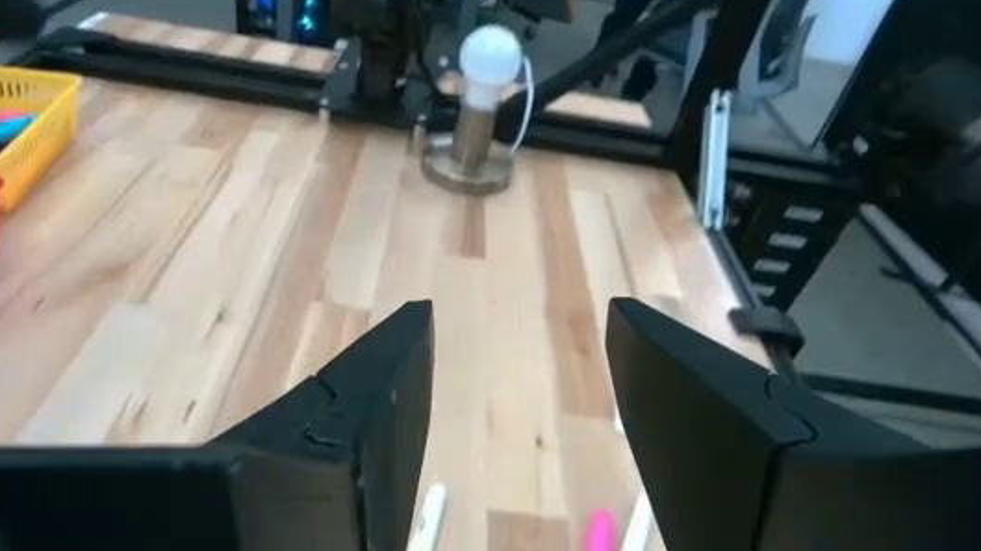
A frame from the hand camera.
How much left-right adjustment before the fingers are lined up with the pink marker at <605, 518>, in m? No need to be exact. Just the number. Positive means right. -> 0.07
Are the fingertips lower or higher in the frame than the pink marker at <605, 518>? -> higher
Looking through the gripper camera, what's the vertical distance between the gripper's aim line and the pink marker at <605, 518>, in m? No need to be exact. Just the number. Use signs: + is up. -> -0.22
